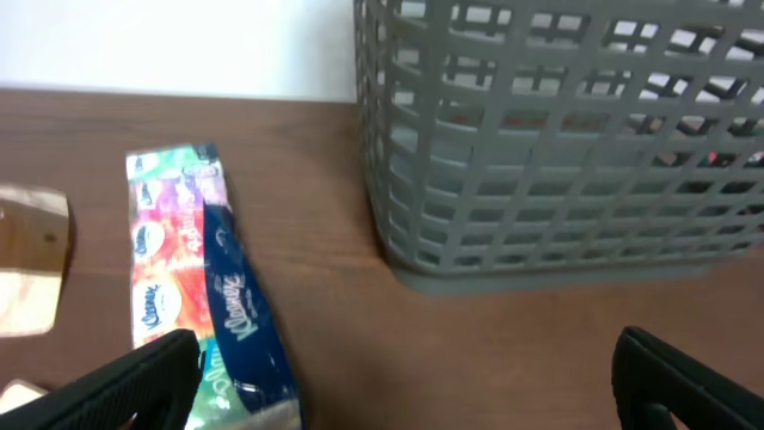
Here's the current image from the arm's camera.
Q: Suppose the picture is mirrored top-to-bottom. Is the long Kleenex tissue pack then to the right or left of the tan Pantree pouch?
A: right
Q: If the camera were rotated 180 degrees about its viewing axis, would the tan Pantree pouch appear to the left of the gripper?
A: no
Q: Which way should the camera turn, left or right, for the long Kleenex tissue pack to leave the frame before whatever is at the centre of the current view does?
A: right
